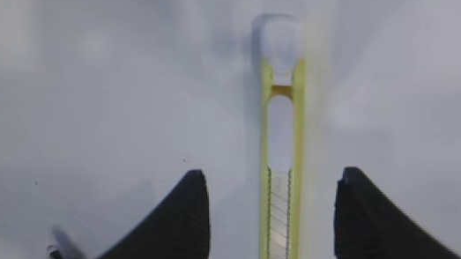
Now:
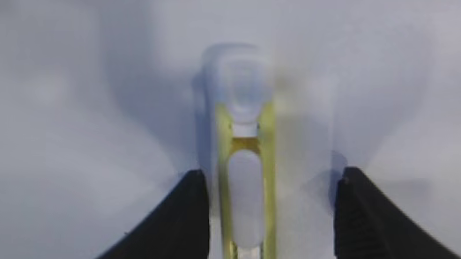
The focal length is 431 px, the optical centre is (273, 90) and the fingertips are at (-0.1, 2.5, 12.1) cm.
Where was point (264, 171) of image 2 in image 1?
[295, 115]
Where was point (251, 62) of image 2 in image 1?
[290, 26]
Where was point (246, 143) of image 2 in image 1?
[282, 90]
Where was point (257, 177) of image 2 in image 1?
[290, 117]
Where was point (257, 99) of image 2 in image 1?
[293, 54]
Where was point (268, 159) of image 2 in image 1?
[298, 107]
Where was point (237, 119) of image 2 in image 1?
[277, 71]
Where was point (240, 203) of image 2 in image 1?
[275, 136]
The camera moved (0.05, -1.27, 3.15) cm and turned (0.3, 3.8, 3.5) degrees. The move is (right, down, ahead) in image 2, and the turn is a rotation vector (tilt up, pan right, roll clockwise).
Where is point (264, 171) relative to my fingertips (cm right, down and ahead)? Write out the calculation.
In image 1: (295, 115)
Lens distortion: small
Corrected for the turn = (295, 115) rotated by (-0.3, -3.8, -3.5) degrees = (268, 117)
Disparity in y = 117 - 171 = -54 px
Pixels from centre = 117 - 90 = 27 px
Depth = (focal length × move down - pixels from centre × move ahead) / disparity = (431 × (-1.27) - 27 × 3.15) / (-54) = (-547.37 - 85.05) / (-54) = -632.42 / (-54) = 11.7 cm
Right of the camera = (x - centre x) × depth / focal length = (264 - 273) × 11.7 / 431 = -0.2 cm
Down from the camera = (y - centre y) × depth / focal length = (171 - 90) × 11.7 / 431 = 2.2 cm
Offset = (right, down, depth) - fingertips = (-0.2, 2.2, 11.7) - (-0.1, 2.5, 12.1) = (-0.1, -0.3, -0.4) cm
Is that point where the fingertips would close? yes
